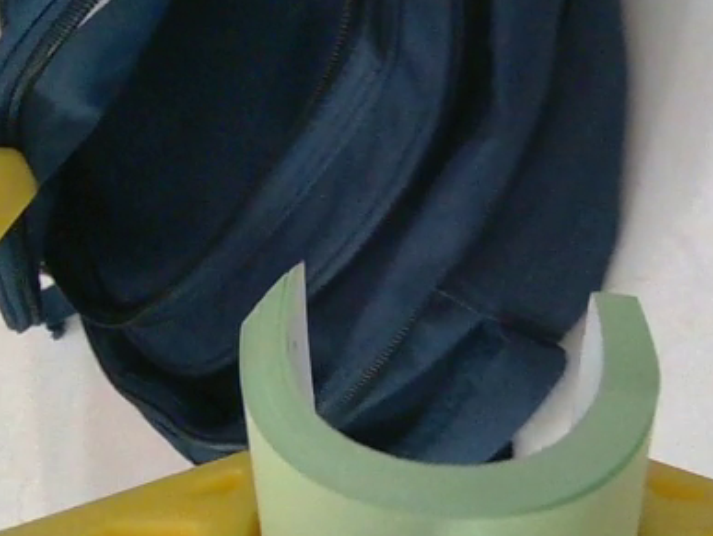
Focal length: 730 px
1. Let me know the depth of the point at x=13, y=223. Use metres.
Around 0.244 m.
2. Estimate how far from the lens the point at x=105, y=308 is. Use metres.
Approximately 0.320 m.
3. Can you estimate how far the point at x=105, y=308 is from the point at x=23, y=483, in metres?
That's roughly 0.322 m.
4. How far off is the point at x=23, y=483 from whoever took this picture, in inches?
22.5 in or so.
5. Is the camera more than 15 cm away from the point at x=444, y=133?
Yes.
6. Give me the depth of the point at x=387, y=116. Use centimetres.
Depth: 20.5 cm.
